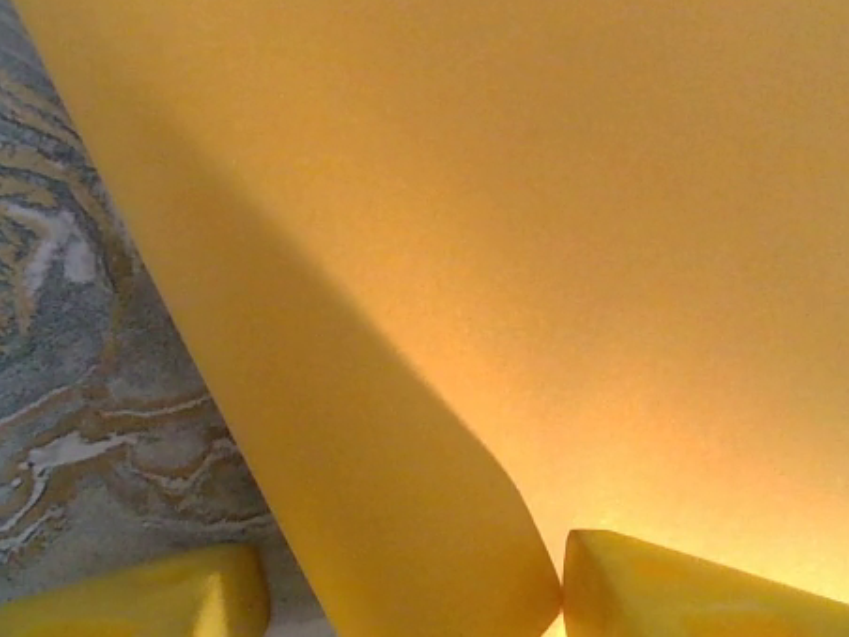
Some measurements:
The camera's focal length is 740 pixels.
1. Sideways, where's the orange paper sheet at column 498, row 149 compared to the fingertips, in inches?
Right 0.4 in
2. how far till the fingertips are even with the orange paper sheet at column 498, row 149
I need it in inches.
0.6 in
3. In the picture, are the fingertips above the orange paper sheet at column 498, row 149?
No
